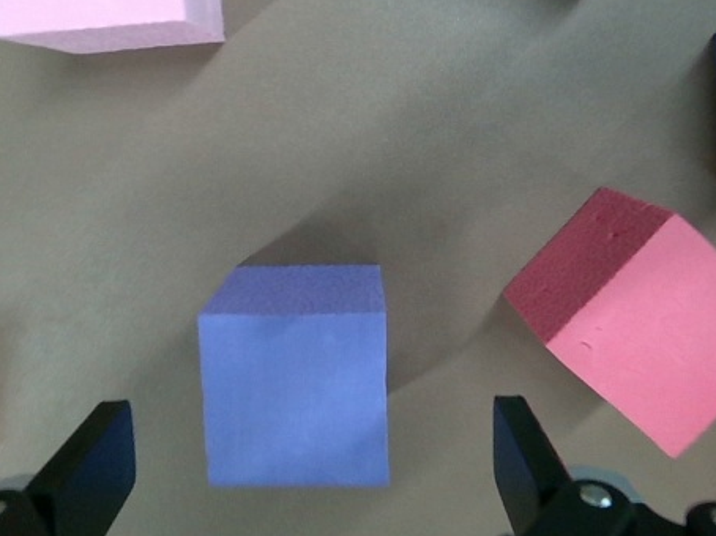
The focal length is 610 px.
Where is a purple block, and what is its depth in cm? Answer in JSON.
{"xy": [292, 335], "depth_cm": 19.4}
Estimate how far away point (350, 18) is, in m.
0.24
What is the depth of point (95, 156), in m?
0.25
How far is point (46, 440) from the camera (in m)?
0.26
